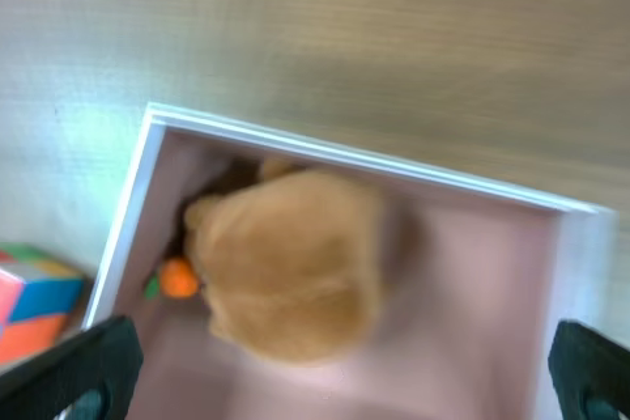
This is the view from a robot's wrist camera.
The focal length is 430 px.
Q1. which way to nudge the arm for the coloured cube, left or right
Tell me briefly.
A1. Easy: left.

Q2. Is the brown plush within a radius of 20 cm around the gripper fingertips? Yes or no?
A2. yes

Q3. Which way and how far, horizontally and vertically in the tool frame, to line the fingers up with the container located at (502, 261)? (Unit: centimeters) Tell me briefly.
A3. Go 9.6 cm to the right and 8.0 cm down.

